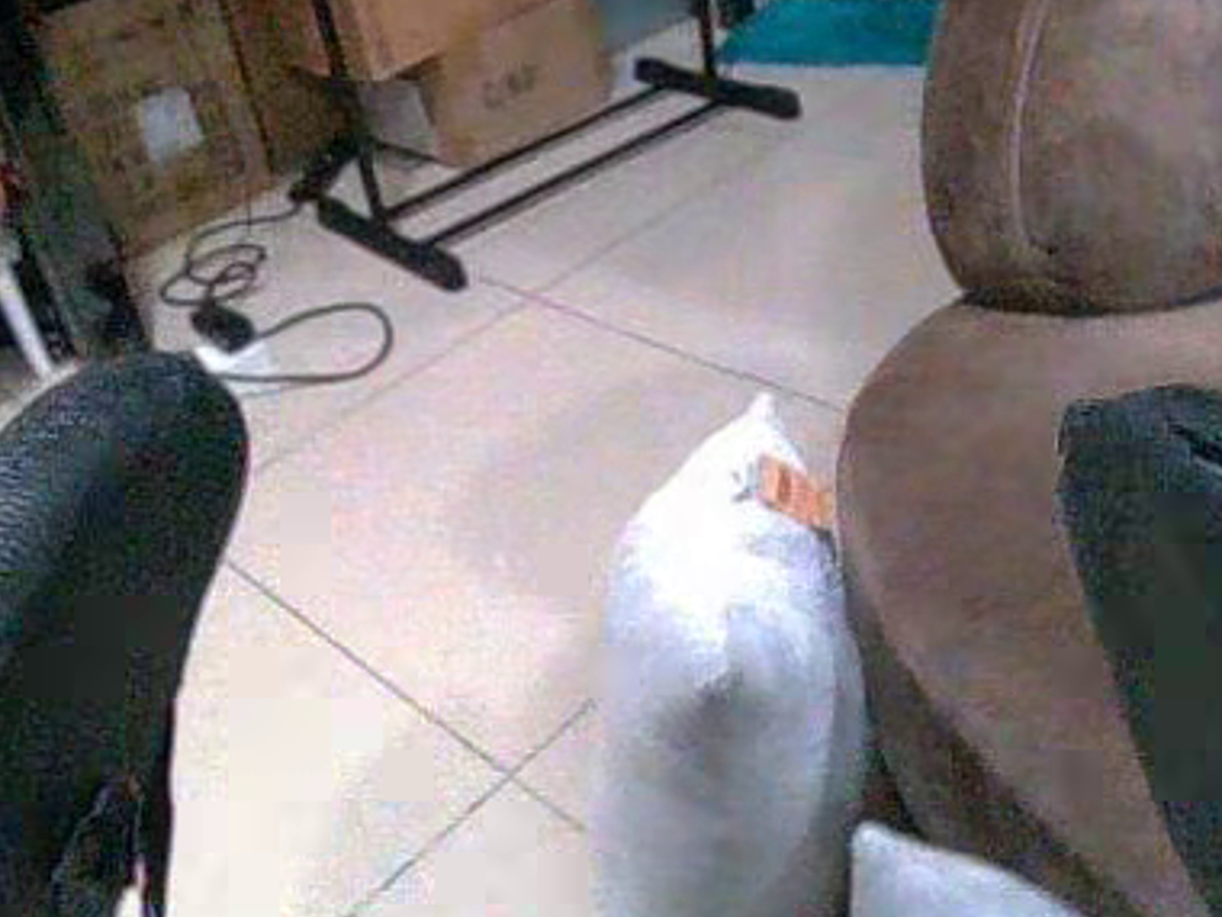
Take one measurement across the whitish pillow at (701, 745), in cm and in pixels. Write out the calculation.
Physical size: about 13.9 cm
Edge pixels: (607, 741), (864, 754)
Apparent size = sqrt((864 - 607)^2 + (754 - 741)^2) = 257 px
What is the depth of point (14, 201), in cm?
164.1
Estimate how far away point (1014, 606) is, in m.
0.62
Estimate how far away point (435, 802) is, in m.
1.06
